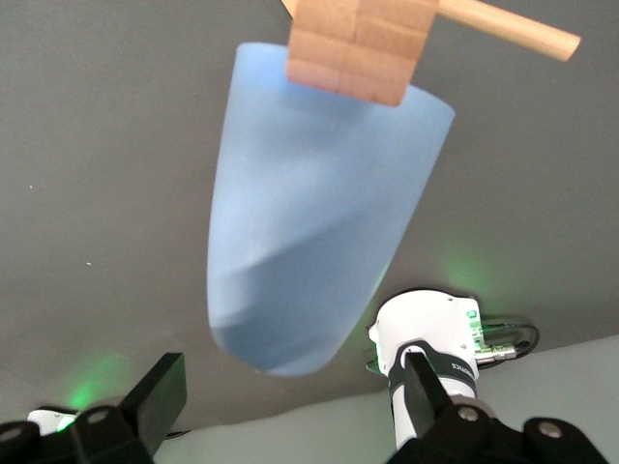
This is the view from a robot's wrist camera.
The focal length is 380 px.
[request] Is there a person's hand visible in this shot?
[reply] No, there's no hand visible in the shot.
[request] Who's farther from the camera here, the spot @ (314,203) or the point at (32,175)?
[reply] point at (32,175)
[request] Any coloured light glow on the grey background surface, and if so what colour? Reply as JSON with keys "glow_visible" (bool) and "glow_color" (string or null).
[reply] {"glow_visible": true, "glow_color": "green"}
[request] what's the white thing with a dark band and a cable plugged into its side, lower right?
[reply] part of a robot arm
